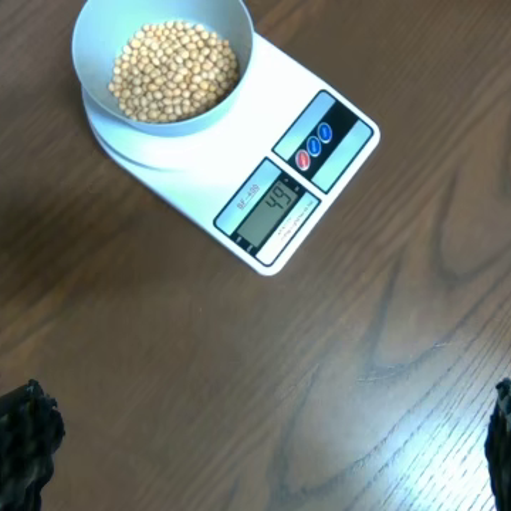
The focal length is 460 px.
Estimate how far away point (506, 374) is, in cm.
35.8
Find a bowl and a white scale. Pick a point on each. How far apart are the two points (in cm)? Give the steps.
Bowl: at (92, 36), depth: about 31.4 cm
White scale: at (253, 176), depth: about 35.4 cm
Difference across the image: about 14.1 cm
Depth difference = 35.4 - 31.4 = 4.0 cm
Distance = sqrt(difference across the image^2 + depth difference^2) = sqrt(14.1^2 + 4.0^2) = 14.7 cm
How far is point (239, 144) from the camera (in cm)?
35.6
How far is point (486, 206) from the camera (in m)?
0.381
